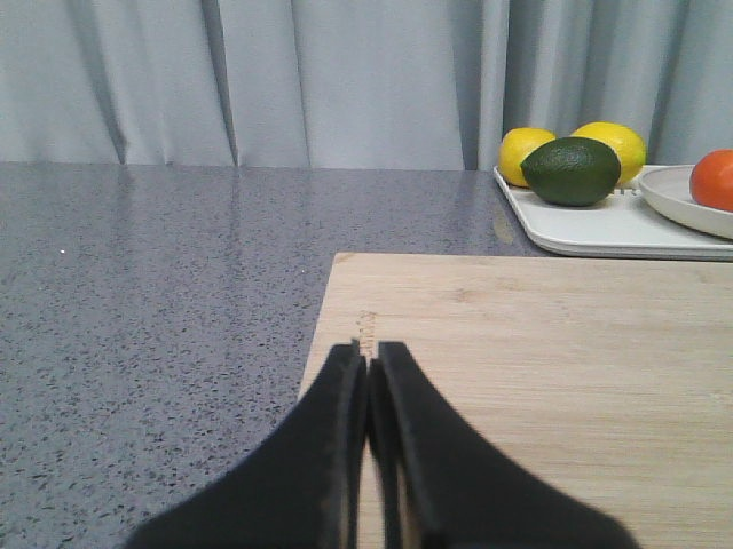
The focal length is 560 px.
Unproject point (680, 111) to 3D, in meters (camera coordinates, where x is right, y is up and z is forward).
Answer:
(0.383, 0.168, 0.693)

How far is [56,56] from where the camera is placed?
64.0 centimetres

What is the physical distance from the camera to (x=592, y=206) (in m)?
0.541

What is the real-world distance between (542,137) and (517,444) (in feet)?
1.405

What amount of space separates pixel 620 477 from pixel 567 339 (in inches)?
3.64

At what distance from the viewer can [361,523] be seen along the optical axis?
176mm

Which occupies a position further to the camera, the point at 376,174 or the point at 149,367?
the point at 376,174

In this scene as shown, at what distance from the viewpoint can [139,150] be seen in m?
0.682

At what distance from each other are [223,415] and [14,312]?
0.175 m

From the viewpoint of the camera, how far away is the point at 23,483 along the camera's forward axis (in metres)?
0.212

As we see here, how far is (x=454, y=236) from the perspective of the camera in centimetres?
46.7

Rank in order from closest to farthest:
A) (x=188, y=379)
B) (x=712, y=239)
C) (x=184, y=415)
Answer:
(x=184, y=415) → (x=188, y=379) → (x=712, y=239)

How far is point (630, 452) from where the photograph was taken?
211mm

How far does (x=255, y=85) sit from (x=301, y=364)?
0.449 meters

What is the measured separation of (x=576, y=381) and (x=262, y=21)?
0.524 meters

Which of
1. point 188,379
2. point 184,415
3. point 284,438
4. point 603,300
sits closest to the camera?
point 284,438

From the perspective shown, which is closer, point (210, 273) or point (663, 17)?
point (210, 273)

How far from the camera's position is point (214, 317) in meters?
0.334

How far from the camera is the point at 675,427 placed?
224 millimetres

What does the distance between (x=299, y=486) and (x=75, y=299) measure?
33.6cm

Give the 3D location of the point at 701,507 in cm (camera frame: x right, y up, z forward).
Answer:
(11.1, -8.6, 18.7)

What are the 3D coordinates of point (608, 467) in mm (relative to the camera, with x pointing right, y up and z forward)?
(87, -79, 204)

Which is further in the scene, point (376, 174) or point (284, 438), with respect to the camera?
point (376, 174)
